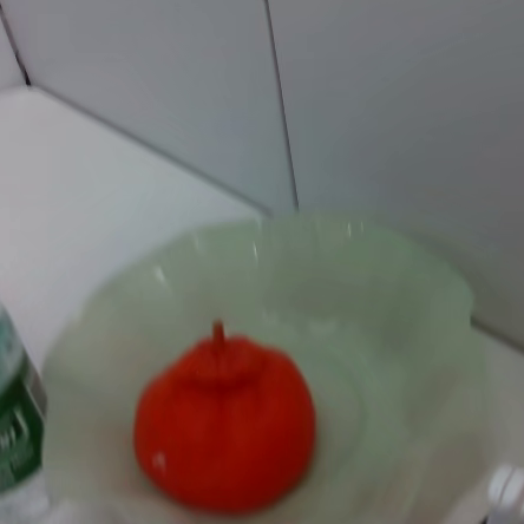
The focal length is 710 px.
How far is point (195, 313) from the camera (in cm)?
42.8
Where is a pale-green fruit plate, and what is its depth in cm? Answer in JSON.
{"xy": [426, 313], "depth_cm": 39.8}
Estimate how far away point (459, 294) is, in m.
0.383
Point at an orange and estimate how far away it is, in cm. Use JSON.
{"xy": [226, 431], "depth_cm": 32.8}
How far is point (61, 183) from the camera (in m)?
0.602
